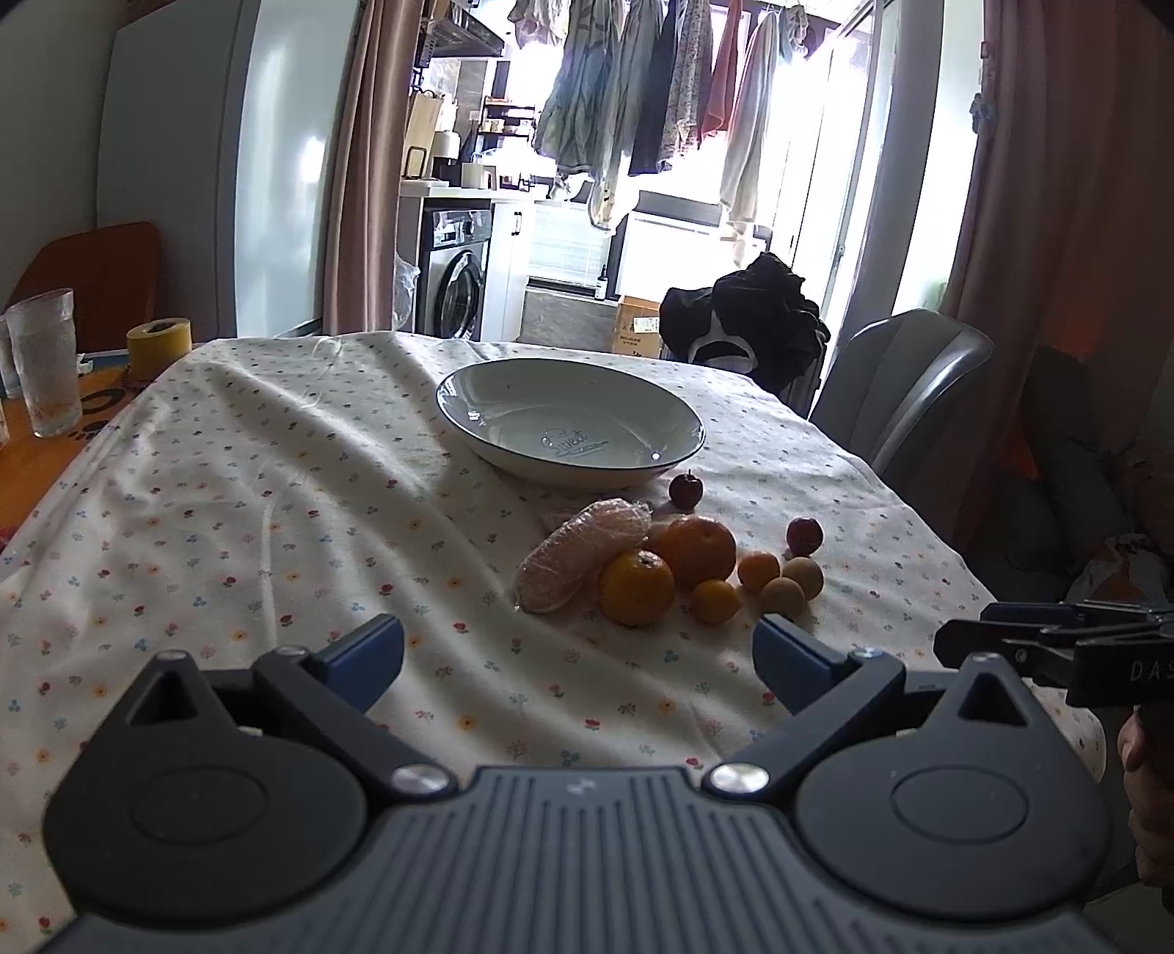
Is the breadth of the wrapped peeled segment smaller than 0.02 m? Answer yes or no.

No.

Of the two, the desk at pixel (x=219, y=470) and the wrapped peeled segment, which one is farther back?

The desk.

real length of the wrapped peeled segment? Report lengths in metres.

About 0.081 m.

